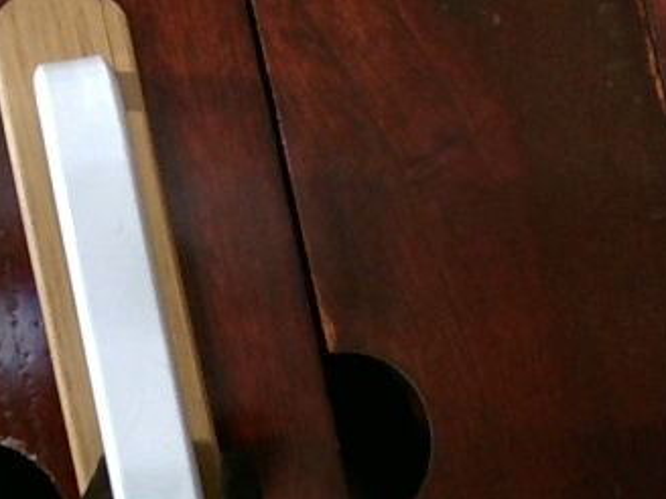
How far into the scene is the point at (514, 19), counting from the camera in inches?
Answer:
Roughly 7.4 inches
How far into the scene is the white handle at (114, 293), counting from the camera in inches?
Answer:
Roughly 5.2 inches
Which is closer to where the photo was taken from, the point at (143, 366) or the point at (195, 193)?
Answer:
The point at (143, 366)
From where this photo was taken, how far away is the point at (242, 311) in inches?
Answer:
Roughly 6.7 inches
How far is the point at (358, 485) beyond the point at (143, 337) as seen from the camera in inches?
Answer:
Roughly 1.8 inches
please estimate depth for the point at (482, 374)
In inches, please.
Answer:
Roughly 7.4 inches
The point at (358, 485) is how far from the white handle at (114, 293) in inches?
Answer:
Roughly 3.1 inches
